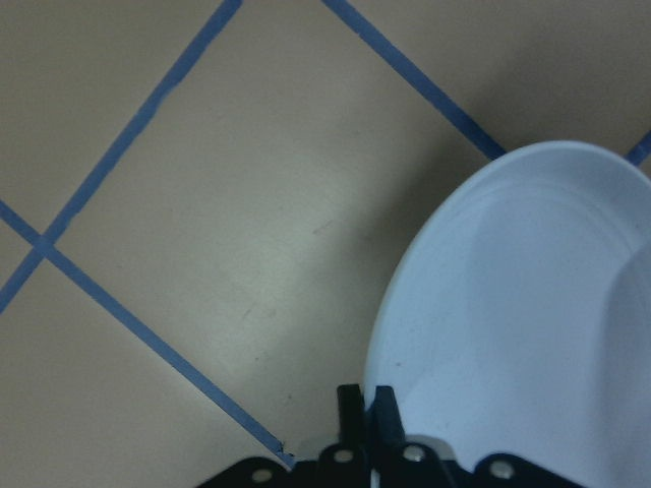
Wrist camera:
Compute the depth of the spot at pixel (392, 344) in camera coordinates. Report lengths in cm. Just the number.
19.7
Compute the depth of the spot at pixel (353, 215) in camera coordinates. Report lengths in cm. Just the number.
30.3
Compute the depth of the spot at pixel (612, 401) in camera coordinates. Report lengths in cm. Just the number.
24.1
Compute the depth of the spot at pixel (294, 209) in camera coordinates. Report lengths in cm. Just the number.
30.5
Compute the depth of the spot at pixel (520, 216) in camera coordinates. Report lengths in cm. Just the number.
21.8
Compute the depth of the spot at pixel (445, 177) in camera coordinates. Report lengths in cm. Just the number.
29.6
